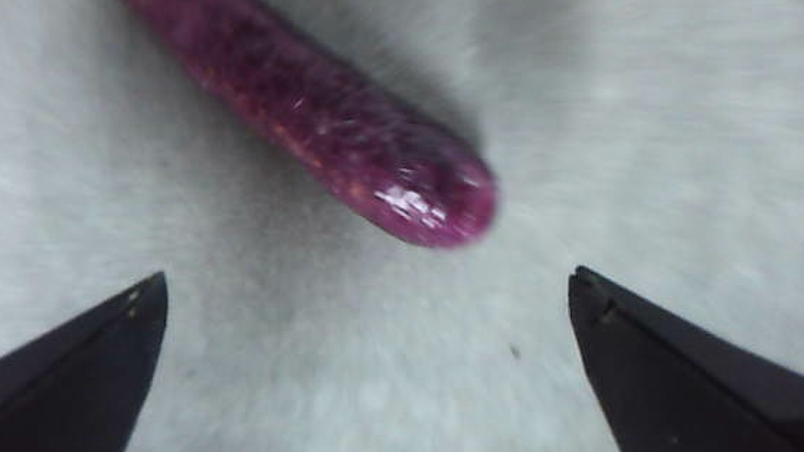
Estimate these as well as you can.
> Looking at the image, is the eggplant near x=304, y=108 situated on the gripper's left or right?
left
> Tell me whether the jaws would still fall short of the eggplant near x=304, y=108 once pushed 60 millimeters along their axis. Write 1 for yes and 0 for no.
1
> In the camera on the hand, the eggplant near x=304, y=108 is how much up or down from the gripper center line? A rough figure will do.
up by 12 millimeters
